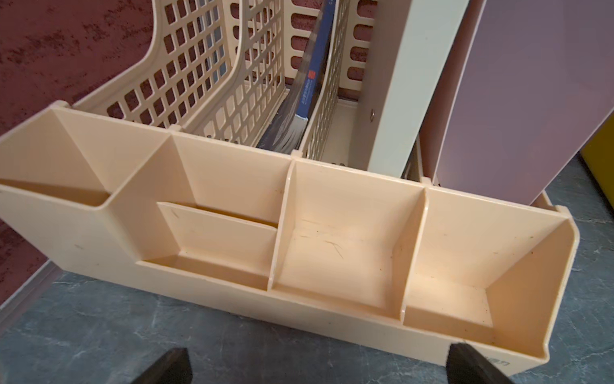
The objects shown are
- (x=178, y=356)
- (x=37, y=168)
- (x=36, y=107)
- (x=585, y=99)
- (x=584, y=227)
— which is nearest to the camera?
(x=178, y=356)

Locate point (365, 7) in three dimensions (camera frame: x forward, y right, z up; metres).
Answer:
(0.322, 0.069, 0.202)

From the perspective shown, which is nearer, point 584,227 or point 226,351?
point 226,351

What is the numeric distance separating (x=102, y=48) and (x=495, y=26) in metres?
0.331

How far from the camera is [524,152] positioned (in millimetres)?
146

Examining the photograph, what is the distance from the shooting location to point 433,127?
146 millimetres

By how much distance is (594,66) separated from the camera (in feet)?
0.379

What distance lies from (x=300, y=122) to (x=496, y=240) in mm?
146

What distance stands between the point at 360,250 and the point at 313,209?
0.147 feet

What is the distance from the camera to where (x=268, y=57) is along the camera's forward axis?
322mm

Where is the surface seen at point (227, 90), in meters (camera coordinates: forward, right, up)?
(0.233, -0.066, 0.079)

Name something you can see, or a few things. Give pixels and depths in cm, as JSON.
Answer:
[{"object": "tan slotted file rack", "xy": [228, 300], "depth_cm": 17.5}]

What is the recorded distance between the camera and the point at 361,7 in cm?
32.3

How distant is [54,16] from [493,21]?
31.6 centimetres

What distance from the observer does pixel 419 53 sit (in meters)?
0.118

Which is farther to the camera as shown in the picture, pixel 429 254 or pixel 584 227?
pixel 584 227

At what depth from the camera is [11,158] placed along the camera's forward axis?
163 millimetres

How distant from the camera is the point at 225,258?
20.0cm
